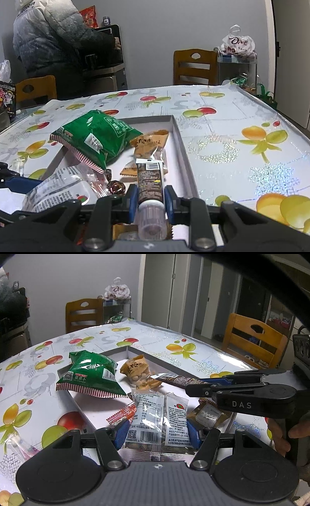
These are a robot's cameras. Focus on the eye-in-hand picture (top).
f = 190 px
> What is the true 3D distance from the surface at (x=301, y=73) to the surface at (x=306, y=120)?
59.7 cm
> Estimate how far from the lens the surface at (x=301, y=73) is.
176.7 cm
> Quick one: depth of the surface at (x=67, y=77)?
95.4 cm
> Find the distance between the surface at (x=254, y=201) and the camera.
18.9 cm
> How far from the camera would you say the surface at (x=73, y=172) is?
17.1 cm
> Find the depth of the surface at (x=305, y=178).
19.6 cm
> Compared with the surface at (x=175, y=99), is the surface at (x=306, y=120) farther from the camera?
yes
> How far do you reckon the surface at (x=254, y=201) is from the surface at (x=67, y=77)?
104.9 cm
